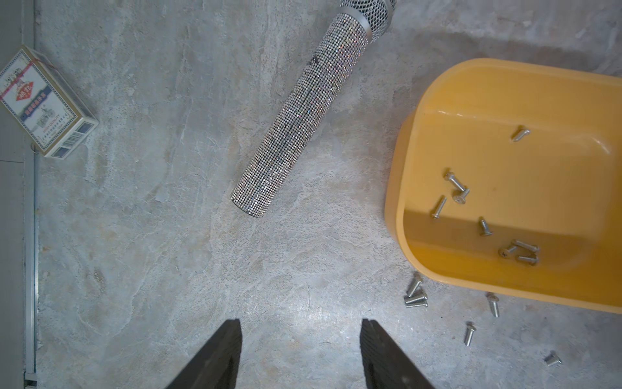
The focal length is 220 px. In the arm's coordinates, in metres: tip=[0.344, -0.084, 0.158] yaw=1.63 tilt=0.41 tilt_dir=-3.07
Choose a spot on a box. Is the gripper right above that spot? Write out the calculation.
Box: at (55, 133)
Where the gripper would land: (303, 243)
Error right in the picture ~ -0.253 m
Error up in the picture ~ 0.111 m
Picture right, in the arm's axes = (cos(yaw), sin(yaw)) = (cos(1.63), sin(1.63)) = (-0.059, 0.998)
Picture up, in the arm's axes = (-sin(yaw), cos(yaw)) = (-0.998, -0.059)
Move = error right * picture right + error up * picture up = -0.253 * (-0.059, 0.998) + 0.111 * (-0.998, -0.059) = (-0.096, -0.259) m
Target = tip + move = (0.344, -0.084) + (-0.096, -0.259) = (0.248, -0.343) m
Length of the move = sqrt((-0.096)**2 + (-0.259)**2) = 0.276 m
Lined up (within 0.02 m)? 0.276 >= 0.02, so no
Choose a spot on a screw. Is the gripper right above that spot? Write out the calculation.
Screw: at (443, 199)
Where the gripper would land: (303, 243)
Error right in the picture ~ 0.146 m
Error up in the picture ~ 0.045 m
Picture right, in the arm's axes = (cos(yaw), sin(yaw)) = (cos(1.63), sin(1.63)) = (-0.059, 0.998)
Picture up, in the arm's axes = (-sin(yaw), cos(yaw)) = (-0.998, -0.059)
Move = error right * picture right + error up * picture up = 0.146 * (-0.059, 0.998) + 0.045 * (-0.998, -0.059) = (-0.054, 0.143) m
Target = tip + move = (0.344, -0.084) + (-0.054, 0.143) = (0.290, 0.059) m
Length of the move = sqrt((-0.054)**2 + 0.143**2) = 0.153 m
Lined up (within 0.02 m)? 0.153 >= 0.02, so no
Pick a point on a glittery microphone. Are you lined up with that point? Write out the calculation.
Glittery microphone: at (361, 22)
Where the gripper would land: (303, 243)
Error right in the picture ~ 0.049 m
Error up in the picture ~ 0.186 m
Picture right, in the arm's axes = (cos(yaw), sin(yaw)) = (cos(1.63), sin(1.63)) = (-0.059, 0.998)
Picture up, in the arm's axes = (-sin(yaw), cos(yaw)) = (-0.998, -0.059)
Move = error right * picture right + error up * picture up = 0.049 * (-0.059, 0.998) + 0.186 * (-0.998, -0.059) = (-0.189, 0.038) m
Target = tip + move = (0.344, -0.084) + (-0.189, 0.038) = (0.155, -0.046) m
Length of the move = sqrt((-0.189)**2 + 0.038**2) = 0.193 m
Lined up (within 0.02 m)? 0.193 >= 0.02, so no
